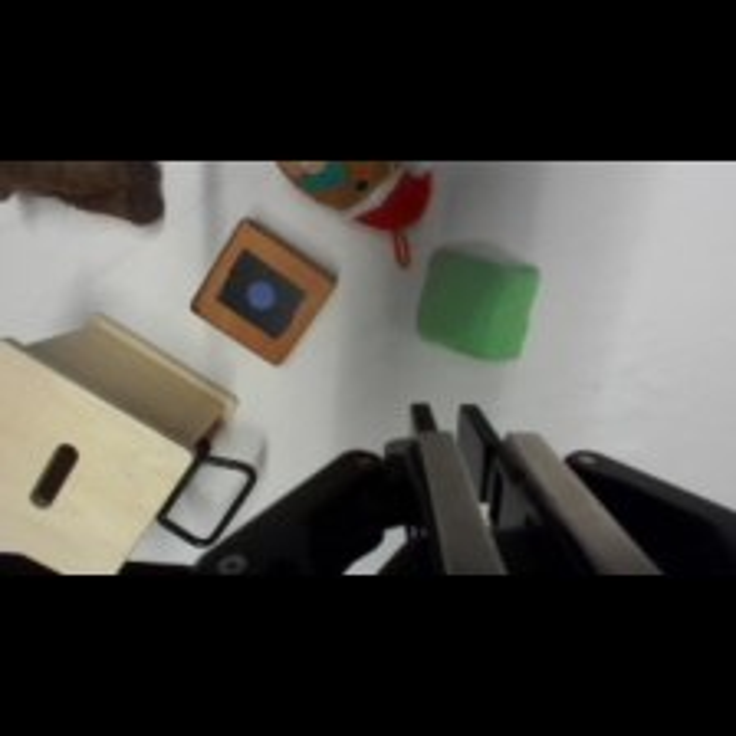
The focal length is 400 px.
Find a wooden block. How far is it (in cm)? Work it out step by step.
Position in the image: (257, 294)
Edge pixels: (217, 264), (308, 324)
Span in the image = √((308 − 217)² + (324 − 264)²) = 109 px
True span ≈ 8.6 cm
Depth = focal length × true span ÷ span in the image = 400 × 8.6 ÷ 109 = 31.6 cm
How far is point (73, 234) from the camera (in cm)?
34.6
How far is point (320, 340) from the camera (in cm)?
37.5
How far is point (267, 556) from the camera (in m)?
0.078
